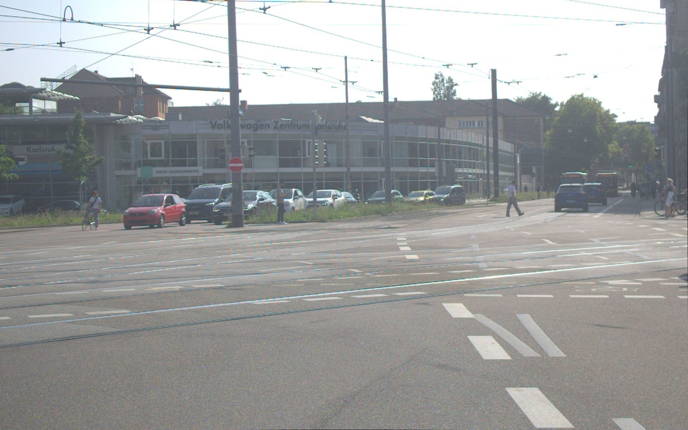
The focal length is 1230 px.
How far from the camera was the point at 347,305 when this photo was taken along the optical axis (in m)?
15.2

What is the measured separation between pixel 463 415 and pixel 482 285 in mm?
9424

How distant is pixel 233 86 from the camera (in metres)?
48.0

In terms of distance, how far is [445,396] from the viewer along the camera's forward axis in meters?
9.15

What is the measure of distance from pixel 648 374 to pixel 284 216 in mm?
42421

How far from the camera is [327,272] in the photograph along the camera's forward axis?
2130 centimetres

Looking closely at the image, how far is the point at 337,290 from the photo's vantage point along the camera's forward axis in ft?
57.7

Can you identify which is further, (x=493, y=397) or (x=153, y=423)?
(x=493, y=397)

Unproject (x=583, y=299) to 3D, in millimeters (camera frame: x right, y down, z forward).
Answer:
(3147, 1146, 15972)

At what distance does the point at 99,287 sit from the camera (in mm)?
18787

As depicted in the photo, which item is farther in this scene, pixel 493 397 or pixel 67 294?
pixel 67 294

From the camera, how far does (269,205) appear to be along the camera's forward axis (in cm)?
5207

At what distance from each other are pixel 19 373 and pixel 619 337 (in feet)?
19.1

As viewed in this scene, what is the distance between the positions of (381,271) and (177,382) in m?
11.8

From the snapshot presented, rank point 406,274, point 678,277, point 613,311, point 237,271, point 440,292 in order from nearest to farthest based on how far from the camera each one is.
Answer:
point 613,311 → point 440,292 → point 678,277 → point 406,274 → point 237,271

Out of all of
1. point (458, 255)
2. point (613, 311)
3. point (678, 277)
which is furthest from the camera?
point (458, 255)

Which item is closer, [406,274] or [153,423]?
[153,423]

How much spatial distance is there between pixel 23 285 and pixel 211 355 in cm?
933

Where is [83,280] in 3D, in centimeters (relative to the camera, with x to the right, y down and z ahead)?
(-428, 116, 2035)

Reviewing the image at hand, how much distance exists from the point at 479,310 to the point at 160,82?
117ft

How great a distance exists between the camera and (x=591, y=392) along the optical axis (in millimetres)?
9382

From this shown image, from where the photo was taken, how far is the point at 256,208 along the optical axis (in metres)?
53.9

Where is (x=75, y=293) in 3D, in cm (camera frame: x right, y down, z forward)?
(-394, 121, 1811)
